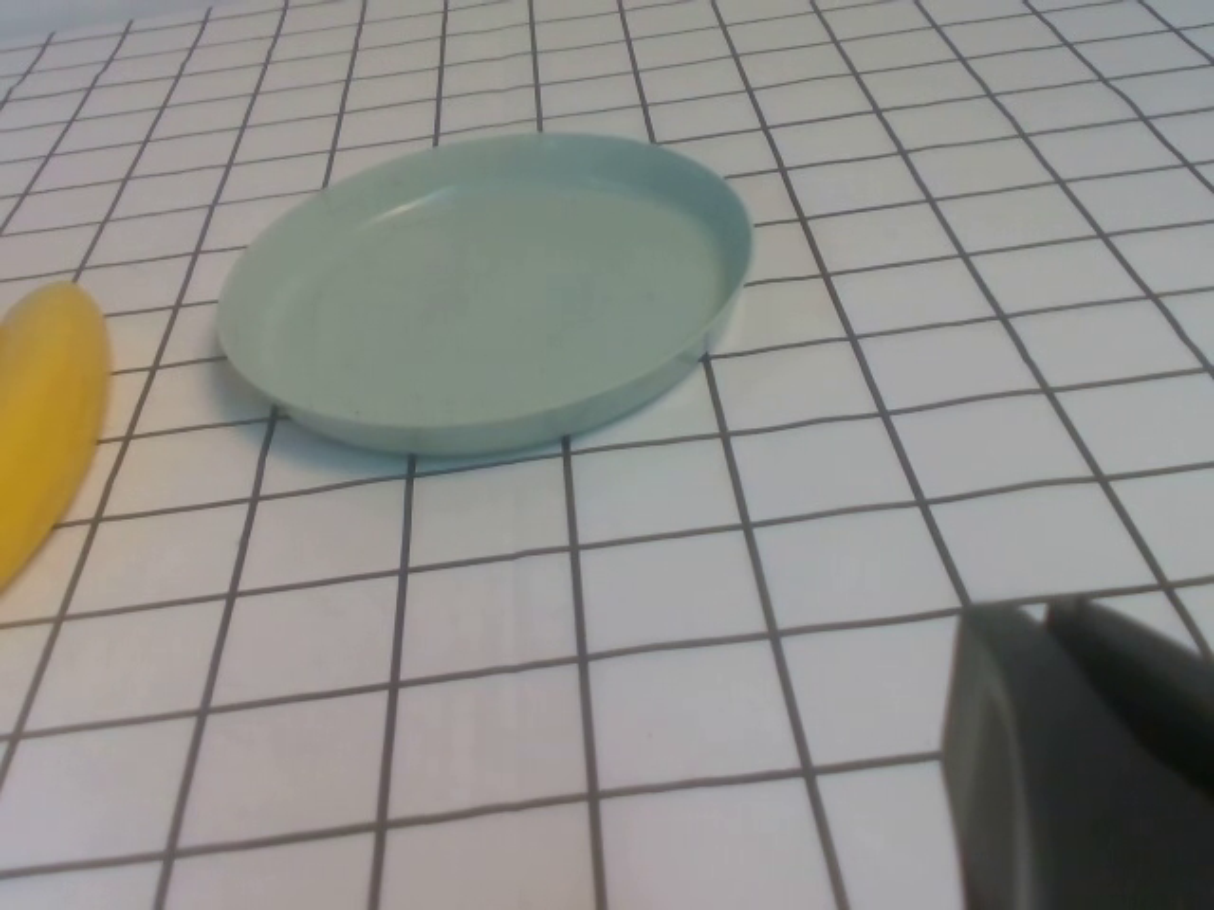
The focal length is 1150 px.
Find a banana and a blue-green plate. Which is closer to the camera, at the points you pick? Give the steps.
Banana: at (52, 336), depth ≈ 37.7 cm
Blue-green plate: at (490, 294), depth ≈ 41.8 cm
Compare the depths: 37.7 < 41.8
Closer: banana
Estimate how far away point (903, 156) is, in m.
0.470
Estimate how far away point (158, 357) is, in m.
0.422
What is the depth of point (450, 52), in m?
0.611
